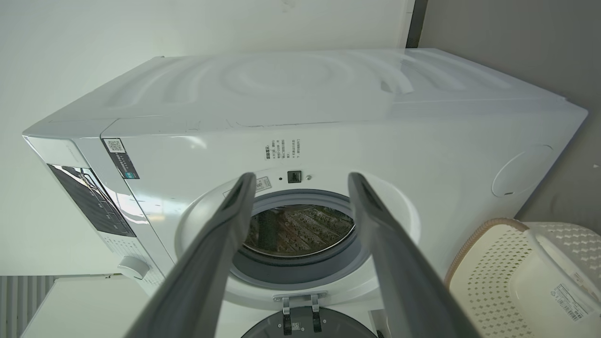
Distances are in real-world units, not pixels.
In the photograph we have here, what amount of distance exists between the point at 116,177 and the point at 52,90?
0.832 m

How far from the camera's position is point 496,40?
512mm

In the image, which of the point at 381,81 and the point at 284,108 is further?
the point at 381,81

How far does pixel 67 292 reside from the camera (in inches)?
50.03

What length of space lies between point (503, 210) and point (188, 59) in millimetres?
829

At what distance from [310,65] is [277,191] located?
1.114 feet

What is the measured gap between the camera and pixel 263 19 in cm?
75.1

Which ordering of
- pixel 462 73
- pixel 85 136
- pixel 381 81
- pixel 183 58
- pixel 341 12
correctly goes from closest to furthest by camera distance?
pixel 85 136 → pixel 381 81 → pixel 462 73 → pixel 183 58 → pixel 341 12

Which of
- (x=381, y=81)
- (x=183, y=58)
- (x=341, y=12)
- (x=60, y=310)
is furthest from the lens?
(x=60, y=310)

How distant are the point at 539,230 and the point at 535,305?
0.870ft

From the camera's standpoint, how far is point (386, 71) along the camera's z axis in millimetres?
512

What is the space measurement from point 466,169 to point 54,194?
1.522 meters

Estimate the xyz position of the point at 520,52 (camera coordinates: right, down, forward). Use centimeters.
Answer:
(45.9, -23.6, 46.0)

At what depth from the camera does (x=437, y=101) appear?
0.359 m

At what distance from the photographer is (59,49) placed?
722 mm

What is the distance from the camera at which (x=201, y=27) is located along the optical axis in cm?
74.5

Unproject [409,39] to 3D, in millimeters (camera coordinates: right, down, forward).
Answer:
(391, -452, 813)

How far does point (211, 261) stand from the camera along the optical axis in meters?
0.070

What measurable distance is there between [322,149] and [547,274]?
0.503 meters

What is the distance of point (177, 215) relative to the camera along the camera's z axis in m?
0.374

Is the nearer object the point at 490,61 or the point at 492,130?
the point at 492,130

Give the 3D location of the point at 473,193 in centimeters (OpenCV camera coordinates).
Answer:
(31.1, 4.8, 40.6)
